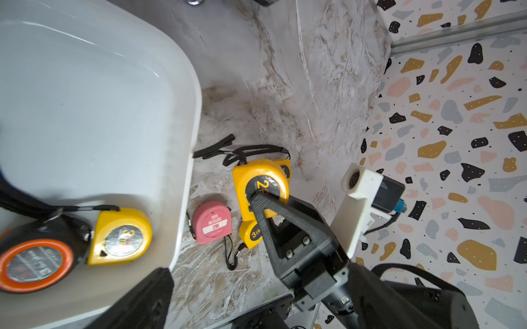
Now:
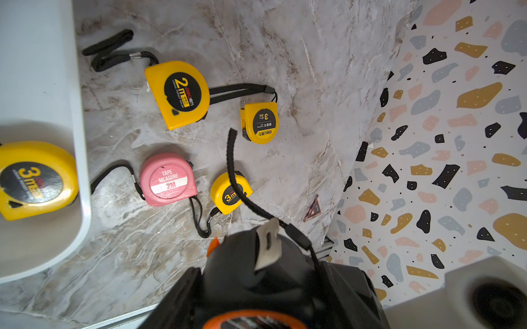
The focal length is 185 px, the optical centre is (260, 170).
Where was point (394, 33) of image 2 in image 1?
[366, 103]
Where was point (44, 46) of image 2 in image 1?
[154, 137]
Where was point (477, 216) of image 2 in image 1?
[444, 242]
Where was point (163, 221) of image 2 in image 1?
[202, 256]
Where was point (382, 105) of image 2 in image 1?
[362, 152]
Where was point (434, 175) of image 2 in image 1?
[409, 209]
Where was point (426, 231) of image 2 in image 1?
[408, 257]
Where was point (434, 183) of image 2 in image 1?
[409, 215]
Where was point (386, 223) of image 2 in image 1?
[375, 251]
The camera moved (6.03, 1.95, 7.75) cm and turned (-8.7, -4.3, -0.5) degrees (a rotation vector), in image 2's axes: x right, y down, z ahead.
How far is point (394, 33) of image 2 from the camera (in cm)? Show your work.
In image 1: (366, 103)
Lens distortion: small, but non-square pixels can throw off triangulation
Depth: about 38.9 cm
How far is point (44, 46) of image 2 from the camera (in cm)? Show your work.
In image 1: (154, 137)
Lens distortion: small, but non-square pixels can throw off triangulation
Depth: about 14.6 cm
